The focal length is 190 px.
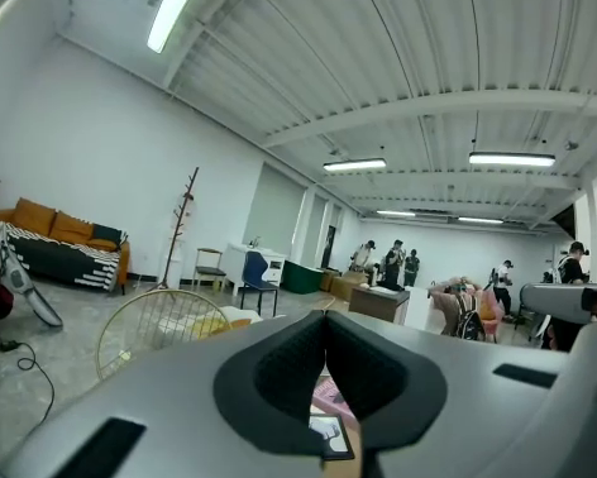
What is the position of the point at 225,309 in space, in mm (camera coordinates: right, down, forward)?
(-753, 730, 1916)

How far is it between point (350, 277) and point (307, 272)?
3.900ft

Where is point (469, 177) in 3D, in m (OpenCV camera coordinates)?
(2.988, -1.008, 2.446)

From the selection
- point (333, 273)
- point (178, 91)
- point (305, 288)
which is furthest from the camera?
point (333, 273)

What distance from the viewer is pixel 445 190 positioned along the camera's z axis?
3.328 meters

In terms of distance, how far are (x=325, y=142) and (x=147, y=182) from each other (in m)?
2.826

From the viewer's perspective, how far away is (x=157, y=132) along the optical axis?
220.1 cm

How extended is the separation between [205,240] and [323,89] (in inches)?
111.92

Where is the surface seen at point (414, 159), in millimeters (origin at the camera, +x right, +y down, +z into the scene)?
(1974, -1333, 2722)

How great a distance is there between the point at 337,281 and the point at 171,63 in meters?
4.972

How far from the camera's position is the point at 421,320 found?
272.7 centimetres

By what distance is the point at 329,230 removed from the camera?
208.97 inches

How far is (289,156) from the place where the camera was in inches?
149.18

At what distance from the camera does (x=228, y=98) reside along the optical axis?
2334mm

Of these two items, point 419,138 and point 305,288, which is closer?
point 419,138

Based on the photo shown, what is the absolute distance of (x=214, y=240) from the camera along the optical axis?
10.471 ft

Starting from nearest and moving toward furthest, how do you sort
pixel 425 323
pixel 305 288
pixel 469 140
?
pixel 469 140 < pixel 425 323 < pixel 305 288

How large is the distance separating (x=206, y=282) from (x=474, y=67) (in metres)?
4.581

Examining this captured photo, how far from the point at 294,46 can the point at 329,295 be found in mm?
4563

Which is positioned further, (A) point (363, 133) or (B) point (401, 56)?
(A) point (363, 133)

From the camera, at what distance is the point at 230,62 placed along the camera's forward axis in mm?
1646

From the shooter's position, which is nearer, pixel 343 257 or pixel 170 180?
pixel 170 180

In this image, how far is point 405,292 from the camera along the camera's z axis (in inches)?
78.30
